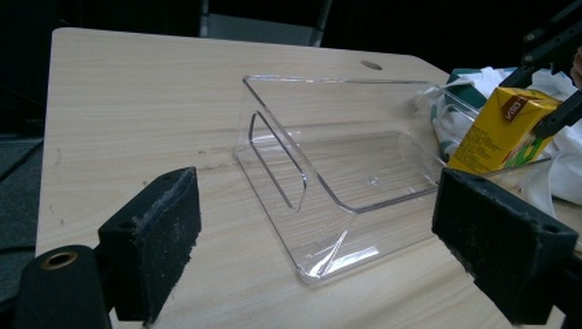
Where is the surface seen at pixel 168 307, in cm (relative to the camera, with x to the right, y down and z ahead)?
(-7.2, 8.4, 17.4)

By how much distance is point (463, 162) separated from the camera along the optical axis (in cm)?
28.6

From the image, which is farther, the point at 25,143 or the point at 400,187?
the point at 25,143

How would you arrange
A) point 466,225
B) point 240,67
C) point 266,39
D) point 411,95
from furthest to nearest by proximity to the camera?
point 266,39 → point 240,67 → point 411,95 → point 466,225

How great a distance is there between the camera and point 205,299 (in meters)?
0.183

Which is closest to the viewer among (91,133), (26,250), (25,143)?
(91,133)

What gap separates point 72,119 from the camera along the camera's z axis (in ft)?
0.908

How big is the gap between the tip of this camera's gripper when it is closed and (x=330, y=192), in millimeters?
49

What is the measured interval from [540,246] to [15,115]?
1.565 meters

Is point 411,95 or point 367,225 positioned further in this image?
point 411,95

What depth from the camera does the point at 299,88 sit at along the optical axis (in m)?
0.276

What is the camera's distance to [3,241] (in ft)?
2.841

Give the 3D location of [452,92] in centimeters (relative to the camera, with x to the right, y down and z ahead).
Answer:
(22.5, -10.1, 41.3)

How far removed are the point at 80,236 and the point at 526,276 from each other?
0.755 feet

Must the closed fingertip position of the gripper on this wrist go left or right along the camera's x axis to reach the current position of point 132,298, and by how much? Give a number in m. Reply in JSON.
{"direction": "left", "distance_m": 0.045}

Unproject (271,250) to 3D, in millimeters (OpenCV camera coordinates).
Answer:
(-15, 64, 222)

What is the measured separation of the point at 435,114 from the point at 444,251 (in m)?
0.215

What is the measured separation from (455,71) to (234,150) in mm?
351

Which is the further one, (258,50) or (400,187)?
(258,50)

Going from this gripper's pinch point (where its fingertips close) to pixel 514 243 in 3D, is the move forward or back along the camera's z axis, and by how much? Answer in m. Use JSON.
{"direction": "back", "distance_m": 0.044}

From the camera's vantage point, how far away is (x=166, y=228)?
75 millimetres

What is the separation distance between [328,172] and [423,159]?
14.4 cm

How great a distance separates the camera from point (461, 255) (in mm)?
87

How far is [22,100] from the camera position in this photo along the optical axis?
1126mm

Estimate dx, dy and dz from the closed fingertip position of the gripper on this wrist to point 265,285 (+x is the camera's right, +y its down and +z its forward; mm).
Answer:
(-27, 74, 86)

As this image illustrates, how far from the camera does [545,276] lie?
0.066 meters

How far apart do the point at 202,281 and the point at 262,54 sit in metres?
0.430
